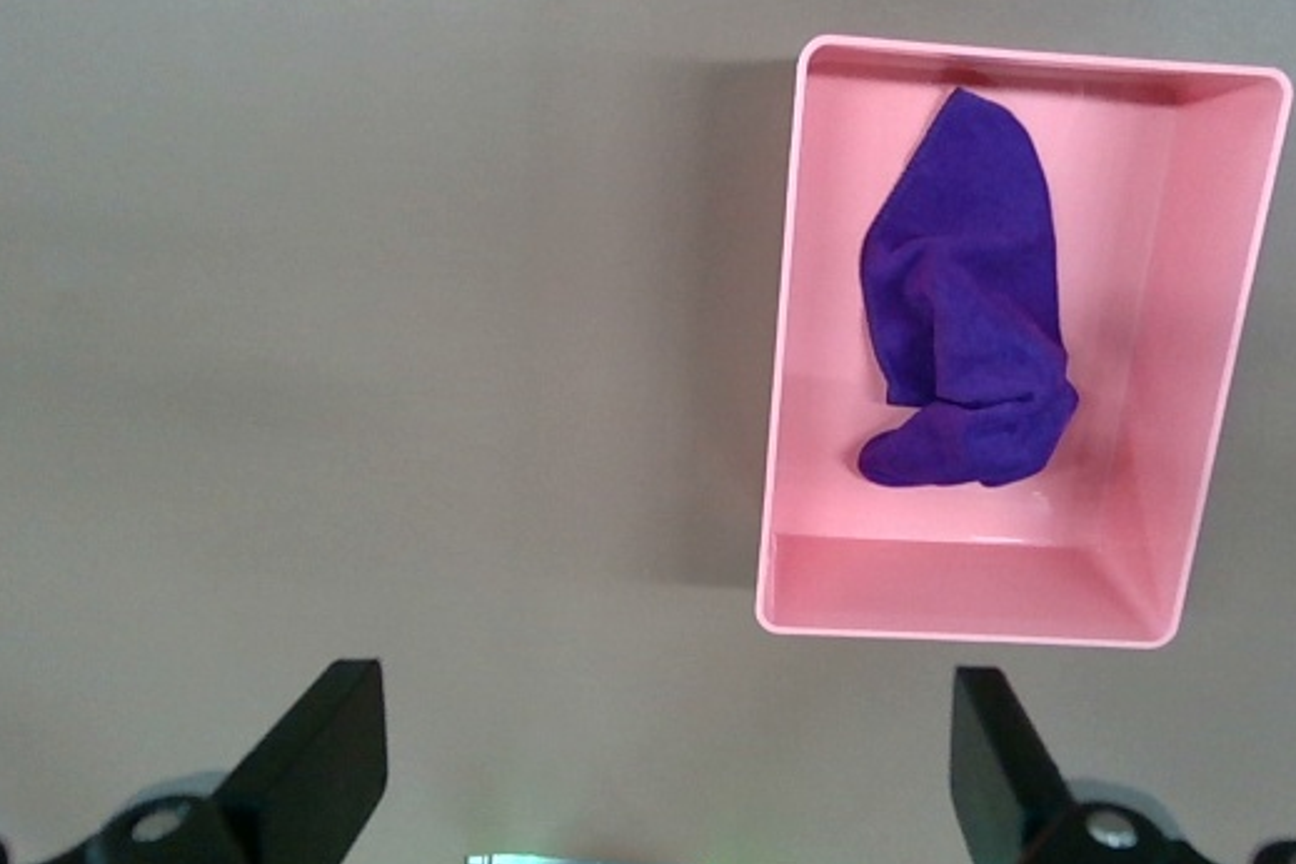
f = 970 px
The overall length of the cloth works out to 224 mm.
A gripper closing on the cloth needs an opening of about 117 mm.
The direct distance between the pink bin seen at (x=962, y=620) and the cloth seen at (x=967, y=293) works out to 188 mm.
